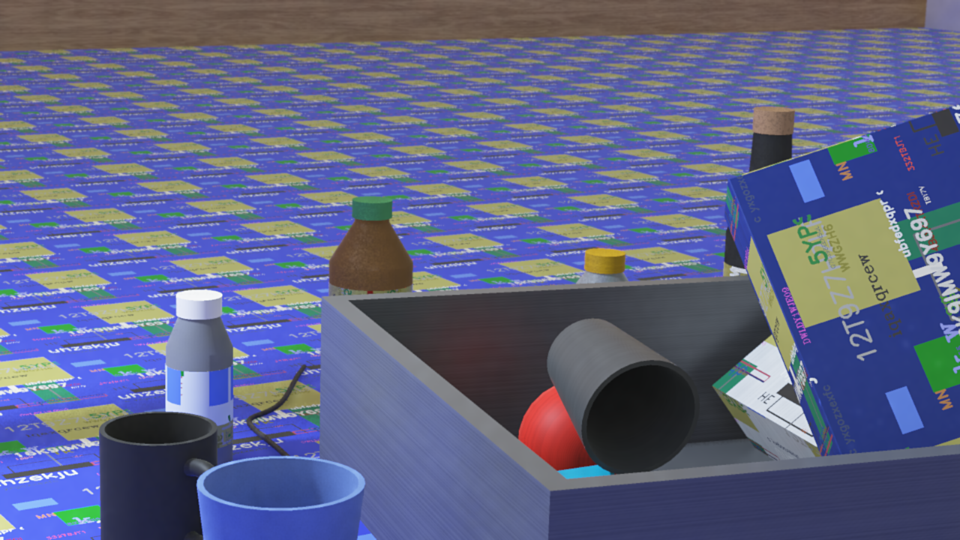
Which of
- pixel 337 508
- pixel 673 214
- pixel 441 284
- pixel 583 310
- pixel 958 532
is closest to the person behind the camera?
pixel 337 508

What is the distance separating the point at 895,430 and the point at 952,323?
0.072 metres

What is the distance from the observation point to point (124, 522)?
3.395 ft

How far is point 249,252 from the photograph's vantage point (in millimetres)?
1920

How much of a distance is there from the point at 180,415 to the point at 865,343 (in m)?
0.400

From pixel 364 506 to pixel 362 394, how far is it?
0.228ft

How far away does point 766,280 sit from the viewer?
42.08 inches

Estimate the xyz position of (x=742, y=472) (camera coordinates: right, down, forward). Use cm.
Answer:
(12.4, 9.6, 86.9)

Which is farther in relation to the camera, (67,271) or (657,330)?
(67,271)

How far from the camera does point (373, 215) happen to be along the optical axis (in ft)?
4.434

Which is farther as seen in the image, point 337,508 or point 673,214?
point 673,214

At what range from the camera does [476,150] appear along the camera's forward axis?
2681 mm

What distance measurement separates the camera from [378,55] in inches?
158.15

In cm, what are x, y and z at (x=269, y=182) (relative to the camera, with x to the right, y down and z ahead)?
(-26.9, -11.2, 235.1)

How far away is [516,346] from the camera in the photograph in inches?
48.90

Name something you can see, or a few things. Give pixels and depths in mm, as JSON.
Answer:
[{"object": "mug", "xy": [154, 475], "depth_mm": 1026}]

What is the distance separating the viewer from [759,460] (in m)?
1.271

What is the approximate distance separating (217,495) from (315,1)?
3.427 metres
